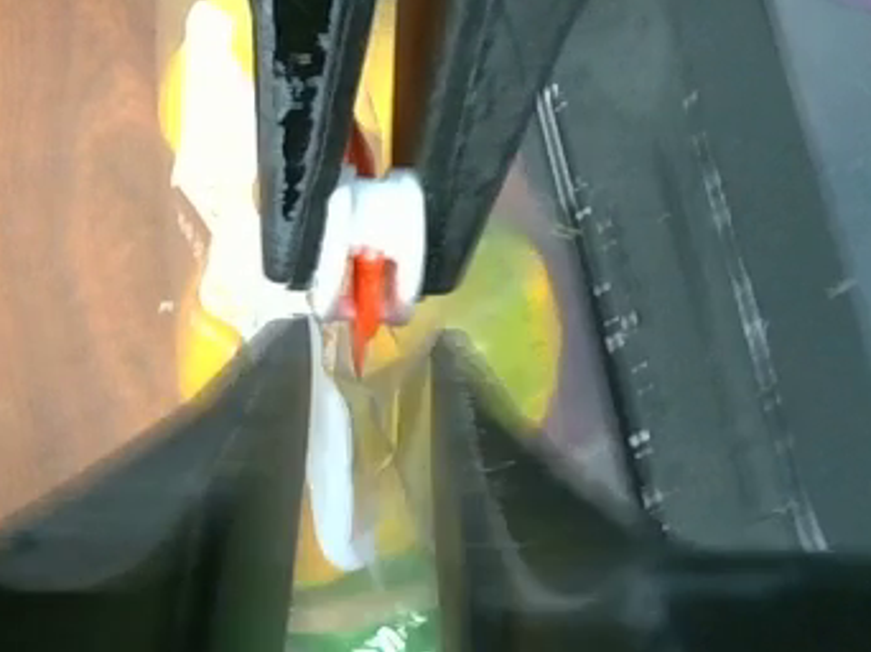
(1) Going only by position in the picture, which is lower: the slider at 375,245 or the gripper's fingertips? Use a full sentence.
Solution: In the picture, the gripper's fingertips appear lower than the slider at 375,245.
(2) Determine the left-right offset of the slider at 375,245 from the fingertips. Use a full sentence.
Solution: The left/right displacement of the slider at 375,245 relative to the tool tip is 4 mm right.
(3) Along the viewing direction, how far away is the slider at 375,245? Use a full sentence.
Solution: The range from the camera to the slider at 375,245 is 94 mm.
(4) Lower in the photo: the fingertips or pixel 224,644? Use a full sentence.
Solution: In the photo, pixel 224,644 appears lower than the fingertips.
